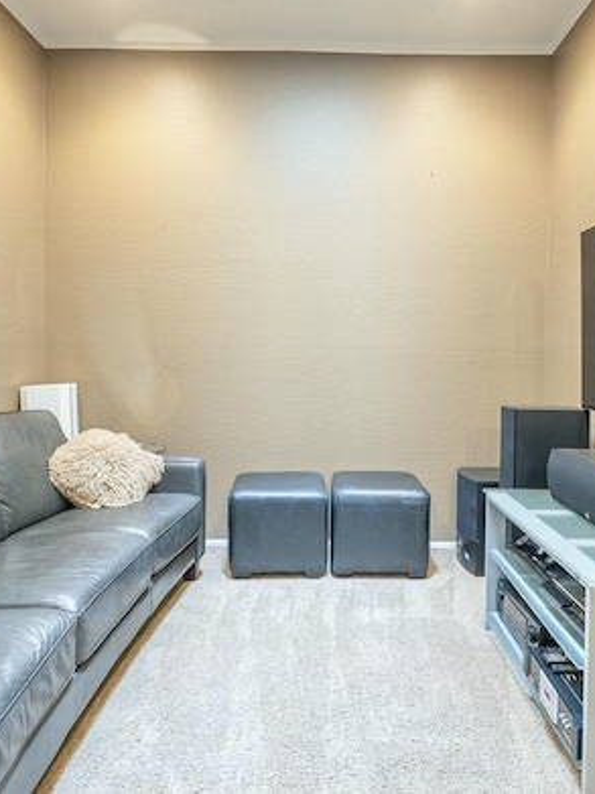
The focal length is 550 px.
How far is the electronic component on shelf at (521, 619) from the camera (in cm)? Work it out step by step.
Edge pixels: (501, 578), (528, 673)
Real span ≈ 37.1 cm
Span in pixels = sqrt((528 - 501)^2 + (673 - 578)^2) = 99 px
Depth = focal length * real span / span in pixels = 550 * 37.1 / 99 = 206.1 cm
